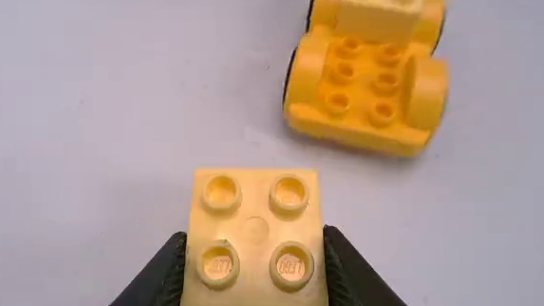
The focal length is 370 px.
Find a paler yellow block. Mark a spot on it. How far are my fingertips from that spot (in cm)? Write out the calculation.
Where the fingertips would meet: pixel (255, 249), depth ≈ 9.5 cm
Paler yellow block: pixel (254, 275), depth ≈ 8.3 cm
Forward = object depth − fingertip depth = 8.3 − 9.5 = -1.2 cm
Right of the fingertips ≈ 0.0 cm
Down from the fingertips ≈ 0.1 cm
Straight-line distance = √(forward² + right² + down²) = √((-1.2)² + 0.0² + 0.1²) = 1.2 cm
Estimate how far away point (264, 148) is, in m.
0.151
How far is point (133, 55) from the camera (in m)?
0.185
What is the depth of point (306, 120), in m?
0.138
